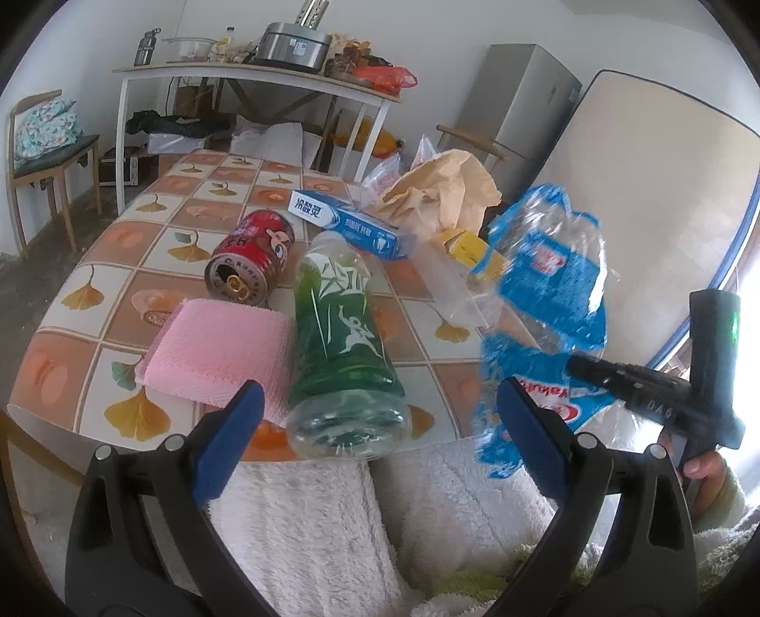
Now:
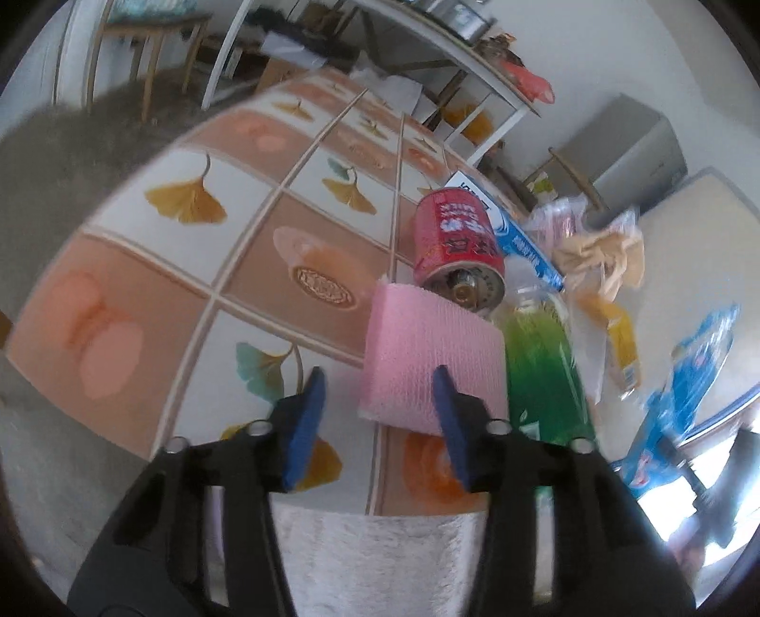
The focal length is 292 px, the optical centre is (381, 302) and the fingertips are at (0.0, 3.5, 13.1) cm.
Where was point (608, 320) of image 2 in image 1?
[449, 244]
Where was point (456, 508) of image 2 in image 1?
[281, 455]
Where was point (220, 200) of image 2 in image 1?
[100, 290]
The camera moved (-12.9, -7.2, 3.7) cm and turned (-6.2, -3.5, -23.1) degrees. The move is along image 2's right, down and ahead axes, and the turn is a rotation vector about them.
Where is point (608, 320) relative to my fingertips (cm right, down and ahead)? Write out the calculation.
Same point in image 1: (449, 244)
Lens distortion: too large to triangulate
Depth ≈ 23.6 cm
Right of the camera ≈ 23.6 cm
Down from the camera ≈ 1.8 cm
From the fingertips = (right, down, depth) − fingertips = (23.6, 1.8, 23.6) − (0.0, 3.5, 13.1) = (23.6, -1.7, 10.5) cm
If I closed now, would that point be between the fingertips? no
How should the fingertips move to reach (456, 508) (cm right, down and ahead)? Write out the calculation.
Same point in image 1: (281, 455)
Lens distortion: too large to triangulate
Depth ≈ 13.6 cm
Right of the camera ≈ 4.4 cm
Down from the camera ≈ 12.1 cm
From the fingertips = (right, down, depth) − fingertips = (4.4, 12.1, 13.6) − (0.0, 3.5, 13.1) = (4.4, 8.6, 0.5) cm
If I closed now, would that point be between the fingertips? no
